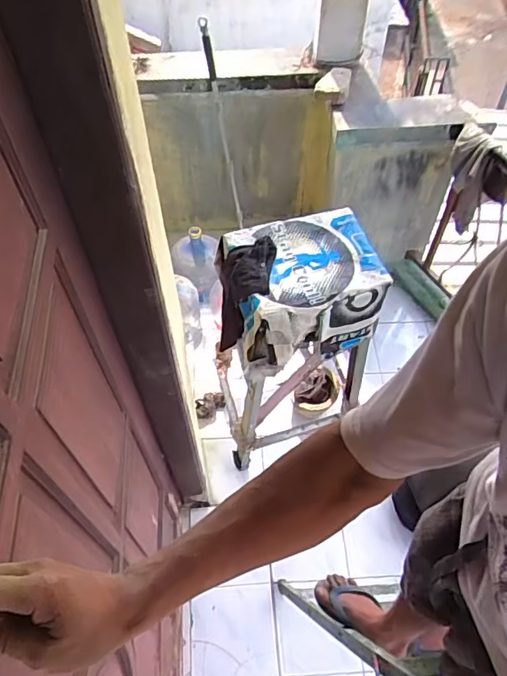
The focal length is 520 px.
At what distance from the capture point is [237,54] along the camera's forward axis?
2127 mm

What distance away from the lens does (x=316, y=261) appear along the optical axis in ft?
4.861

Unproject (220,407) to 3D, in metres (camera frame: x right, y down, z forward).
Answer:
(-0.146, 0.306, 2.292)

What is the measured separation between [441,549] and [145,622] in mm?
451

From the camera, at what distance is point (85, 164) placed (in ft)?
2.527

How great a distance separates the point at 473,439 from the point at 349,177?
1.750 metres

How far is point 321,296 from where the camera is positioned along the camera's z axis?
4.667ft

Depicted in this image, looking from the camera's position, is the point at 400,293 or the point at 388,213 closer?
the point at 388,213

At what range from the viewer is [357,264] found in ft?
4.739

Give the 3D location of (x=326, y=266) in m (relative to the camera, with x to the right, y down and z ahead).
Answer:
(0.207, -0.201, 1.465)

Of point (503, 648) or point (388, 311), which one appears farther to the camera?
point (388, 311)

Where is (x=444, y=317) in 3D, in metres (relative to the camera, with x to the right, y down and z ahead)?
(0.134, -0.014, 0.365)

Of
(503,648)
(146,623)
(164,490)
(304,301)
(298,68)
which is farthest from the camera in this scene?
(298,68)

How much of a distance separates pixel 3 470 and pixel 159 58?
2.013 meters

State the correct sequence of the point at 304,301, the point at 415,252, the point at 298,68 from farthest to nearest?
the point at 415,252 > the point at 298,68 > the point at 304,301

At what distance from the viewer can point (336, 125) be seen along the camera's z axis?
1.813 m

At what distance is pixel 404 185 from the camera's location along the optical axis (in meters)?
1.913

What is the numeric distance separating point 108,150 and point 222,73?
163.1cm

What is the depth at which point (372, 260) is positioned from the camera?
146.9 centimetres

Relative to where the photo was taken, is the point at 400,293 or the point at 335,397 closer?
the point at 335,397

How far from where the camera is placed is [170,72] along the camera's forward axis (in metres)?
2.204

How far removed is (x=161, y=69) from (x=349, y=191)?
939 mm

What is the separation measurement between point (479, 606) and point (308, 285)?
0.975m
